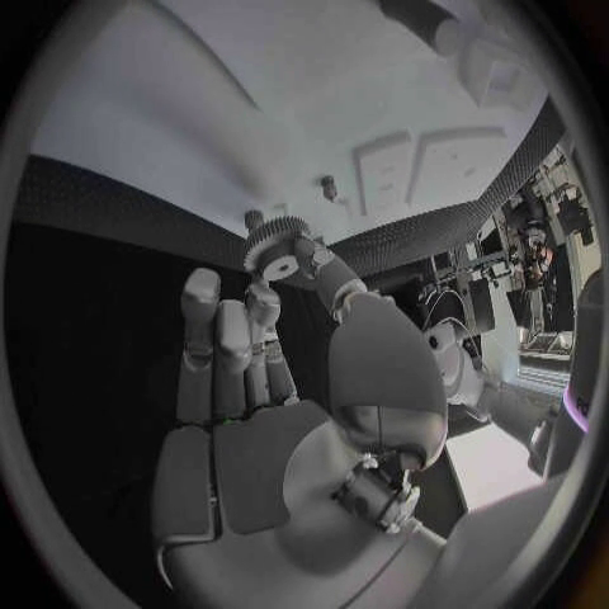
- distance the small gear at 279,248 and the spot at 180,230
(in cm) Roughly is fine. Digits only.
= 14
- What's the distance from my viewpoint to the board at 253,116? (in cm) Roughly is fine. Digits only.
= 8
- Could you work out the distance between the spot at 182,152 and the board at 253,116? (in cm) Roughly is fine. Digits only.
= 6
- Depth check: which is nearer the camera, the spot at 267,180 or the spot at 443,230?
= spot at 267,180
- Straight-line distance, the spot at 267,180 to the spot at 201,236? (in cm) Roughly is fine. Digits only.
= 12
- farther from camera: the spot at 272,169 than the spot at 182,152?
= Yes.
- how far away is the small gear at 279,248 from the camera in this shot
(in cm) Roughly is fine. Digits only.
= 12
